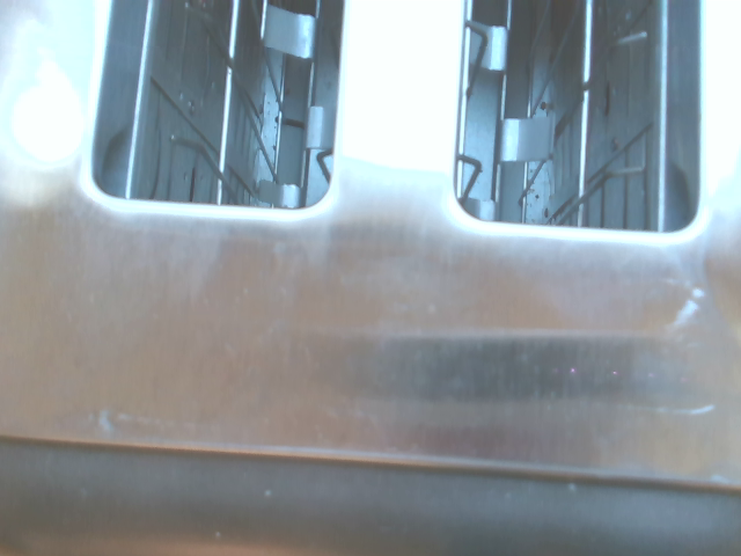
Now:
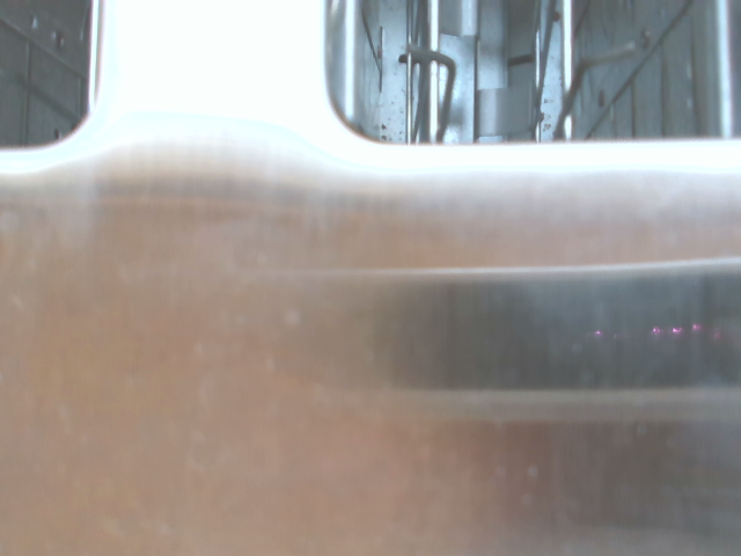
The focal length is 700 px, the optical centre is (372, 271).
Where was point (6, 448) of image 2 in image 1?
[273, 369]
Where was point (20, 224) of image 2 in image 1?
[286, 249]
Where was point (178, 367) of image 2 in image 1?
[369, 331]
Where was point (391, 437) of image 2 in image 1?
[480, 374]
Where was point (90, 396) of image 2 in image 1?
[321, 344]
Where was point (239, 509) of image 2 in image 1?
[398, 407]
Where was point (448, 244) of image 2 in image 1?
[515, 276]
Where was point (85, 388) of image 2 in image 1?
[318, 339]
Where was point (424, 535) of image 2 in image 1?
[495, 425]
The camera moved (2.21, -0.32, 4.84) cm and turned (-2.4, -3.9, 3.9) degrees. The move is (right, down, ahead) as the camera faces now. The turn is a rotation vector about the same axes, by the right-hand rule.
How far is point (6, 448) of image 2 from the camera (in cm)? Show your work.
Same point in image 1: (273, 369)
Lens distortion: small
Without the rotation = (273, 369) rotated by (2.4, 3.9, -3.9) degrees = (327, 344)
Shift in x = 327 - 6 = 321 px
Pixels from centre = 327 - 372 = -45 px
Depth = (focal length · move right - pixels from centre · move ahead) / shift = (700 · 2.21 - (-45) · 4.84) / 321 = (1547 - (-217.8)) / 321 = 1764.8 / 321 = 5.5 cm
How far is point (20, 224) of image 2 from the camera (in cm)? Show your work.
Same point in image 1: (286, 249)
Lens distortion: small
Without the rotation = (286, 249) rotated by (2.4, 3.9, -3.9) degrees = (332, 224)
Shift in x = 332 - 20 = 312 px
Pixels from centre = 332 - 372 = -40 px
Depth = (focal length · move right - pixels from centre · move ahead) / shift = (700 · 2.21 - (-40) · 4.84) / 312 = (1547 - (-193.6)) / 312 = 1740.6 / 312 = 5.6 cm
